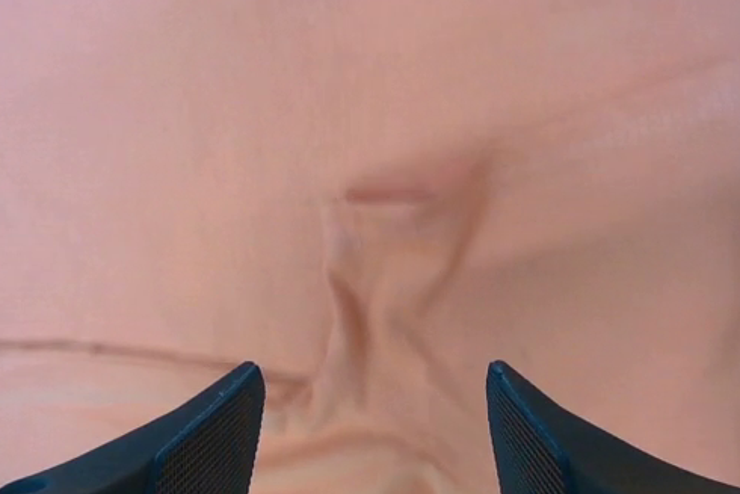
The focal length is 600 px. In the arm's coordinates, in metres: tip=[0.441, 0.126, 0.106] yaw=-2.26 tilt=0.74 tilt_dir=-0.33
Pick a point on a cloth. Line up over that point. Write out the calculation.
Cloth: pixel (372, 165)
Where the gripper would land: (450, 306)
Offset right in the image ≈ -0.031 m
Offset up in the image ≈ 0.055 m
Image right, in the arm's axes = (cos(yaw), sin(yaw)) = (cos(-2.26), sin(-2.26)) = (-0.636, -0.772)
Image up, in the arm's axes = (-sin(yaw), cos(yaw)) = (0.772, -0.636)
Move = offset right × image right + offset up × image up = -0.031 × (-0.636, -0.772) + 0.055 × (0.772, -0.636) = (0.062, -0.011) m
Target = tip + move = (0.441, 0.126) + (0.062, -0.011) = (0.503, 0.115) m
Distance to move = √(0.062² + (-0.011)²) = 0.063 m
Lined up before the move (within 0.02 m)? 0.063 ≥ 0.02, so no
